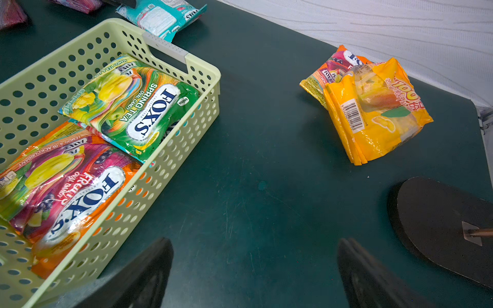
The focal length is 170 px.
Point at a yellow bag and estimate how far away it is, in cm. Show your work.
Pixel: (379, 113)
Opposite edges: (351, 70), (395, 147)
Size in the image = √((395 - 351)² + (147 - 70)²) = 89 px
Actual size ≈ 13.9 cm
Depth = focal length · actual size / size in the image = 170 · 13.9 / 89 = 26.6 cm
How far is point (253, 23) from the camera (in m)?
0.456
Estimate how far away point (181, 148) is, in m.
0.243
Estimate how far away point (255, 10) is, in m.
0.465
